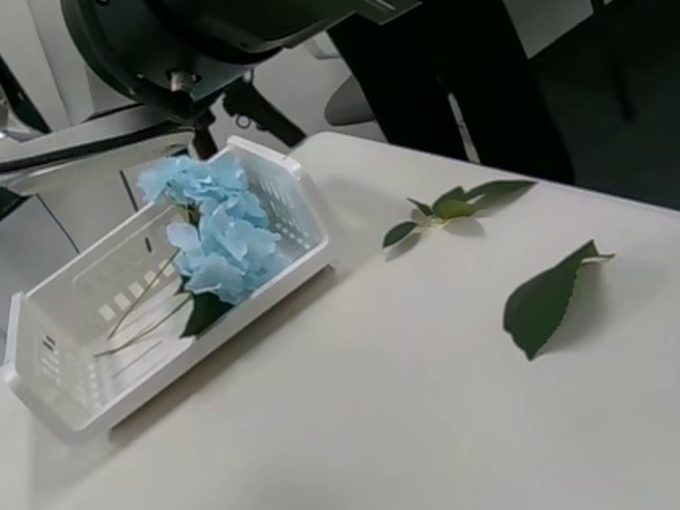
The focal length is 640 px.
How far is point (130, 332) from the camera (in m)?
0.832
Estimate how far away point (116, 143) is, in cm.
31.8
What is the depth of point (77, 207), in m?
2.118
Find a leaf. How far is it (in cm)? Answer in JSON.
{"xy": [536, 311], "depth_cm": 47.6}
